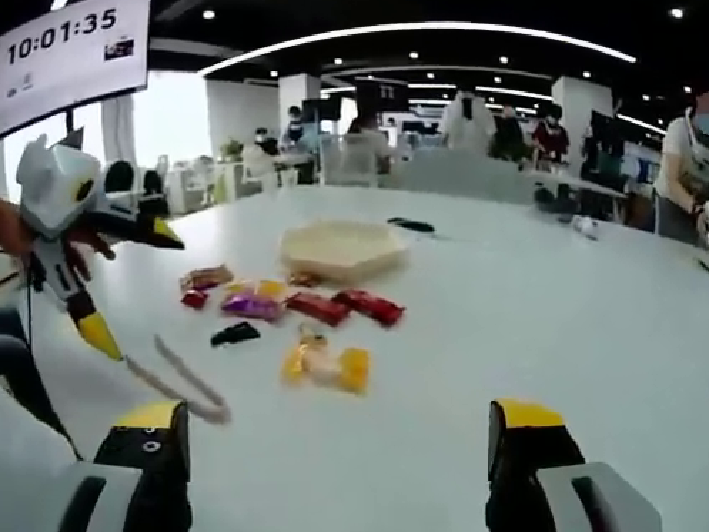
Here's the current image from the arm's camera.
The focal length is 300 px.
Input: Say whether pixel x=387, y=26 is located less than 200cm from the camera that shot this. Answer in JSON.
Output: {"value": false}
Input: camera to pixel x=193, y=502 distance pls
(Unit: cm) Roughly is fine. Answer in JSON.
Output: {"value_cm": 13}
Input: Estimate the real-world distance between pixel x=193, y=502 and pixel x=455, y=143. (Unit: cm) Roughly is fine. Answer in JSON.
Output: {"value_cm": 265}
